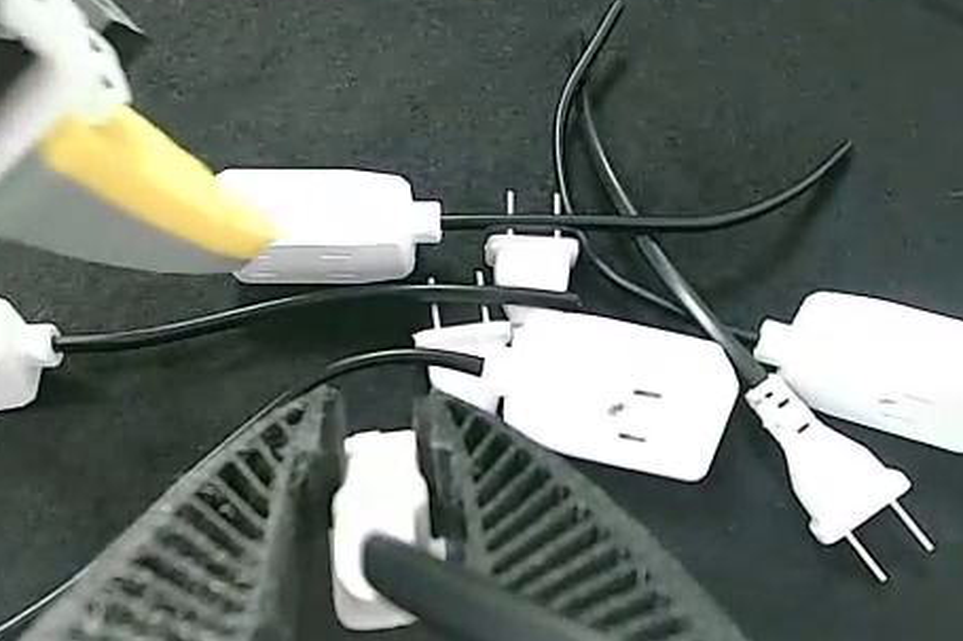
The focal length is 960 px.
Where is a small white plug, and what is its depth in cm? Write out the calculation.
Location: (845, 485)
Endpoints: (807, 511), (860, 444)
Span in pixels = sqrt((860 - 807)^2 + (511 - 444)^2) = 85 px
Physical span: about 1.9 cm
Distance = focal length * physical span / span in pixels = 960 * 1.9 / 85 = 21.5 cm
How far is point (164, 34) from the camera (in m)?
0.292
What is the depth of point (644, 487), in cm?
22.8
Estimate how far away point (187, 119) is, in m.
0.278
